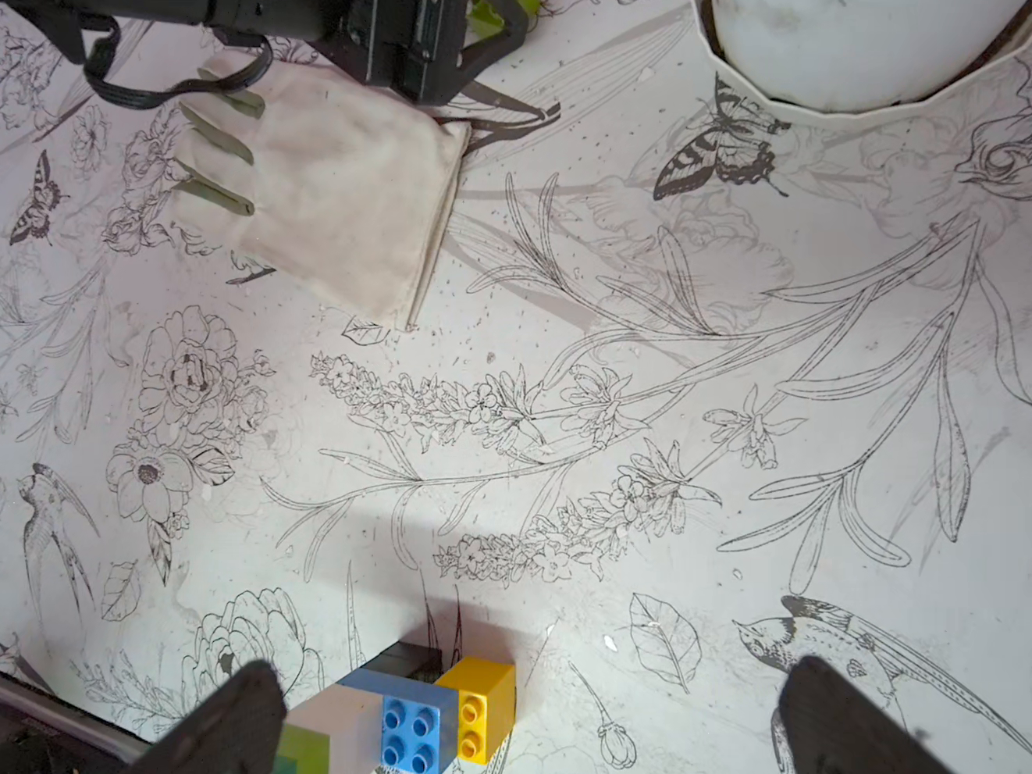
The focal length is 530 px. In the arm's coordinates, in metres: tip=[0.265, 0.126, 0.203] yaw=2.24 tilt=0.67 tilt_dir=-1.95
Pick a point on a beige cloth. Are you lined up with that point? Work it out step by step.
Beige cloth: pixel (332, 171)
Going straight down, the gripper lands at: (670, 535)
Error right in the image ≈ -0.217 m
Error up in the image ≈ 0.215 m
Image right, in the arm's axes = (cos(yaw), sin(yaw)) = (cos(2.24), sin(2.24)) = (-0.620, 0.784)
Image up, in the arm's axes = (-sin(yaw), cos(yaw)) = (-0.784, -0.620)
Move = error right · image right + error up · image up = -0.217 · (-0.620, 0.784) + 0.215 · (-0.784, -0.620) = (-0.034, -0.303) m
New position = tip + move = (0.265, 0.126) + (-0.034, -0.303) = (0.231, -0.177) m
Distance to move = √((-0.034)² + (-0.303)²) = 0.305 m
Lined up (within 0.02 m)? 0.305 ≥ 0.02, so no
